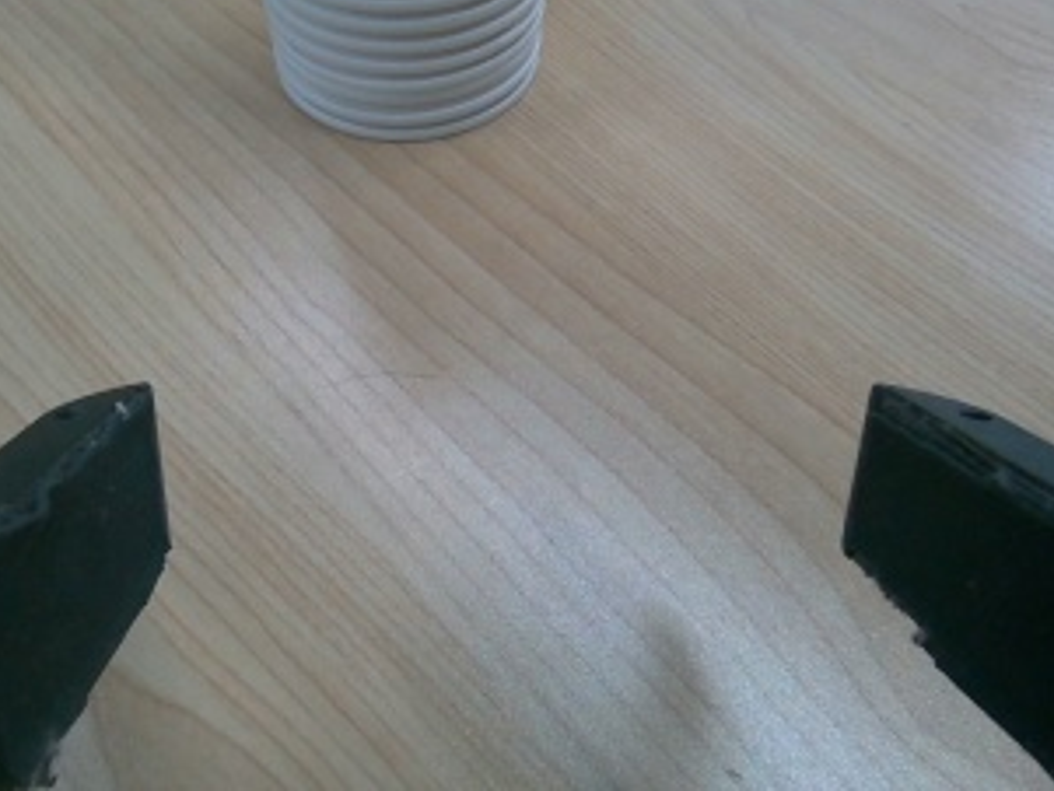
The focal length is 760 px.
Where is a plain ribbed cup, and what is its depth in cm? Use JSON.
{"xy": [404, 29], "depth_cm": 17.0}
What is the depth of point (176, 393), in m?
0.159
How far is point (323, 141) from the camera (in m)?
0.197
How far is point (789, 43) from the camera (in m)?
0.214
